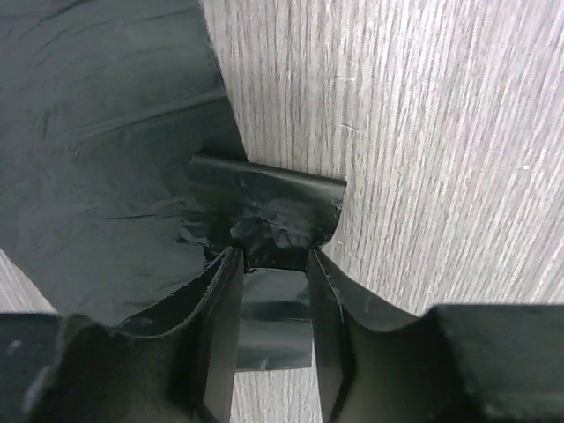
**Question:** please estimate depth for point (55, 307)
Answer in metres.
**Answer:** 0.170

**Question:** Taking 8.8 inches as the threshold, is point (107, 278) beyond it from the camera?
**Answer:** Nope

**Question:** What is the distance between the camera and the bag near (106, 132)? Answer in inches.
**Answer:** 4.8

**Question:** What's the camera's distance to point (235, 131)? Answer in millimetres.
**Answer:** 122

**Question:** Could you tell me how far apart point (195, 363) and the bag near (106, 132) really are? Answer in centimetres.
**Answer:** 9.2

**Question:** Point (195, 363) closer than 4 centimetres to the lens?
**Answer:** Nope

